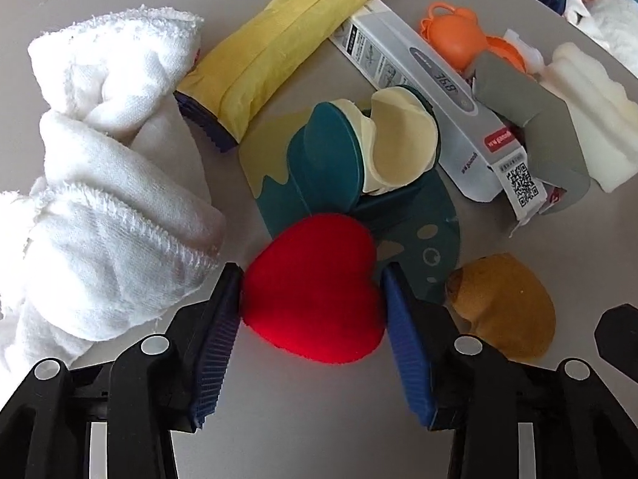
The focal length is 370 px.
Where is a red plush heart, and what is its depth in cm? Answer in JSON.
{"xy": [312, 308], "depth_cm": 10.1}
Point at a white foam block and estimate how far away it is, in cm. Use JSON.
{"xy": [598, 107], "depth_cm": 15.3}
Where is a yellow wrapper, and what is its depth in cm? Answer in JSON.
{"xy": [288, 28], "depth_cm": 15.3}
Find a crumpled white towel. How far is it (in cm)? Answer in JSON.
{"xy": [100, 181], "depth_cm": 8.4}
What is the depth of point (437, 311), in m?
0.09
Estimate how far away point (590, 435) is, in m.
0.04
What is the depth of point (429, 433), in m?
0.11
